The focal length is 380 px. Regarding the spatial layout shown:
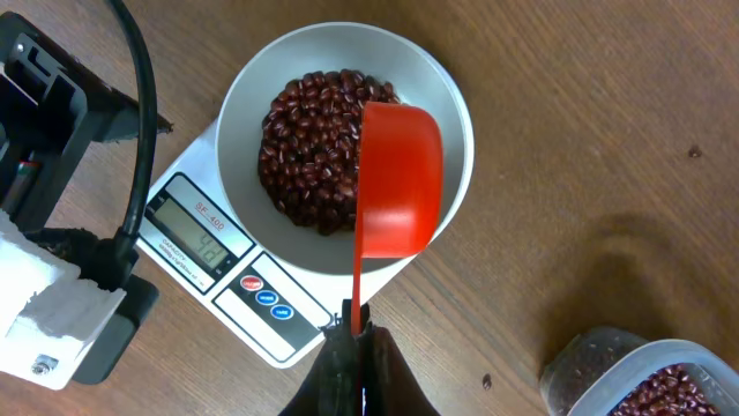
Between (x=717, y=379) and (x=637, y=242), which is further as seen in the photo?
(x=637, y=242)

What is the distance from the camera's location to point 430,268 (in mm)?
278

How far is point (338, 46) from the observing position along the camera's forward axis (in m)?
0.186

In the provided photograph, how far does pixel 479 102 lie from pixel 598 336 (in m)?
0.191

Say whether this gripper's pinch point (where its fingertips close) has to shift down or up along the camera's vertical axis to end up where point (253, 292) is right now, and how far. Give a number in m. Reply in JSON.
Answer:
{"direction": "down", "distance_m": 0.024}

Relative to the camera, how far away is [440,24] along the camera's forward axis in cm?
25.5

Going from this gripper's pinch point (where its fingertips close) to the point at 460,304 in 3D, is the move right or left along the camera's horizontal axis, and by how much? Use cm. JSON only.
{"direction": "right", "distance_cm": 7.1}

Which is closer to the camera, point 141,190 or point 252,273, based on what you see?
point 141,190

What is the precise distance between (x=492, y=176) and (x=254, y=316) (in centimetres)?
19.6

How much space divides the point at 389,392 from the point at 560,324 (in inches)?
10.98

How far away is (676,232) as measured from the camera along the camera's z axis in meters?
0.285

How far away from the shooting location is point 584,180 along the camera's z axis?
0.275 meters

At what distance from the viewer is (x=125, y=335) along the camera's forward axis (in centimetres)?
14.8

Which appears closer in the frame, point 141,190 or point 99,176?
point 141,190

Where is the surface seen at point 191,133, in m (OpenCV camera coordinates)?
(-0.120, -0.051, 0.256)

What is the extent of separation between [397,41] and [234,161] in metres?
0.100

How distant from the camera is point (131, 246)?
0.465ft

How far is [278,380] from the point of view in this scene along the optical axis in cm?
28.6

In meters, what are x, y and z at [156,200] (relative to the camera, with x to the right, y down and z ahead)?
(-0.137, -0.004, 0.243)

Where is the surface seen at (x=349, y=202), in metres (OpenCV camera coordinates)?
(-0.010, -0.003, 0.219)

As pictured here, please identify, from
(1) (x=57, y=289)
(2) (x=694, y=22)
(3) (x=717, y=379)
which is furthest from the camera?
(2) (x=694, y=22)

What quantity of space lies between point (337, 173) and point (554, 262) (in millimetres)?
183

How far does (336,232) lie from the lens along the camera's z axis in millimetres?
223

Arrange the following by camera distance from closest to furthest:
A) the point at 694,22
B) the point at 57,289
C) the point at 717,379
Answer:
the point at 57,289 < the point at 717,379 < the point at 694,22

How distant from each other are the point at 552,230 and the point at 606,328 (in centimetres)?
8.6

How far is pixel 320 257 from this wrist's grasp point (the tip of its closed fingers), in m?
0.109

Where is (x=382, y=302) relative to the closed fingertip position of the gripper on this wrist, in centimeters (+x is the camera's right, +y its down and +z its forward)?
(1.3, 3.6, 18.5)
